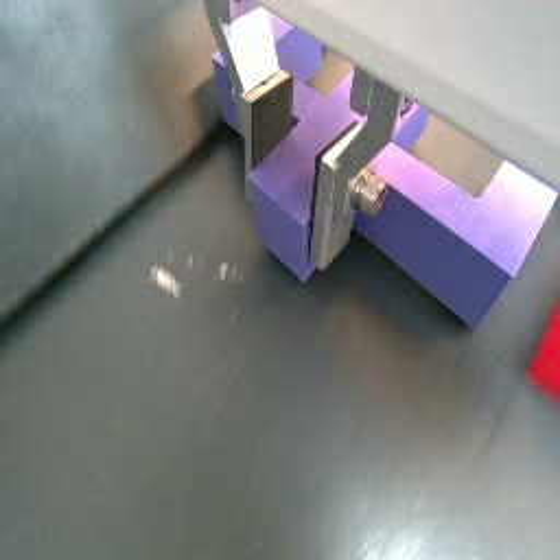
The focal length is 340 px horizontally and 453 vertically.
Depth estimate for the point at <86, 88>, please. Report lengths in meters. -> 0.17 meters
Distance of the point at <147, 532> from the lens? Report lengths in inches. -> 5 inches
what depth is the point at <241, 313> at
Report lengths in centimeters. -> 15 centimeters
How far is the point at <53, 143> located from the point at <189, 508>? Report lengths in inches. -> 5 inches
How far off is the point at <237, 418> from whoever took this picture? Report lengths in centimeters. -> 13 centimeters
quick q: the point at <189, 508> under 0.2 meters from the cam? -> yes
